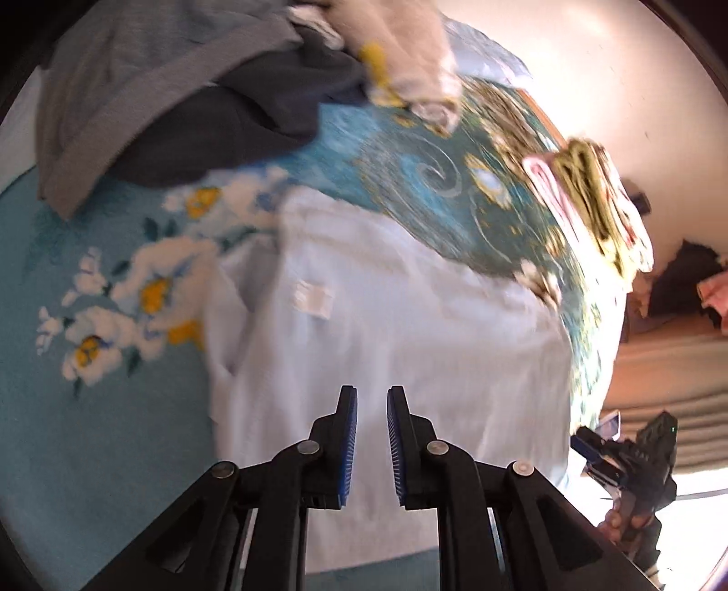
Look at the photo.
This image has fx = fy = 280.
distance between pixel (518,156) and the light blue shirt located at (401,346):
17 inches
deeper object, pixel (341,173) vs pixel (190,264):
Pixel (341,173)
pixel (327,173) → pixel (190,264) length:
5 inches
camera depth of the light blue shirt located at (401,346):
8 inches
